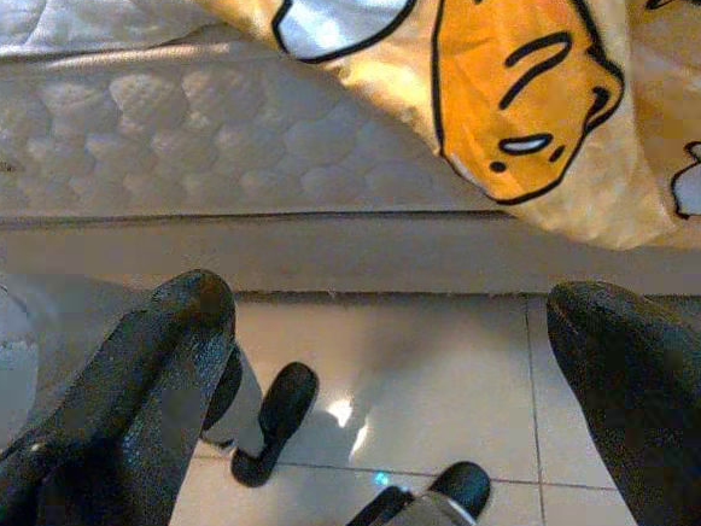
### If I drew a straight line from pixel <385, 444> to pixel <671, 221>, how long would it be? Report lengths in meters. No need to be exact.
0.45 m

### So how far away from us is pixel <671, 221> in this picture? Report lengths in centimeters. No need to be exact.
42 cm

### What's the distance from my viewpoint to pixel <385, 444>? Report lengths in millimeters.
682 mm

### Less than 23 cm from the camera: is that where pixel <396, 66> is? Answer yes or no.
no

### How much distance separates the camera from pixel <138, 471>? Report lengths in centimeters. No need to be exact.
6 cm

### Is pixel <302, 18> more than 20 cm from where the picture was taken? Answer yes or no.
yes

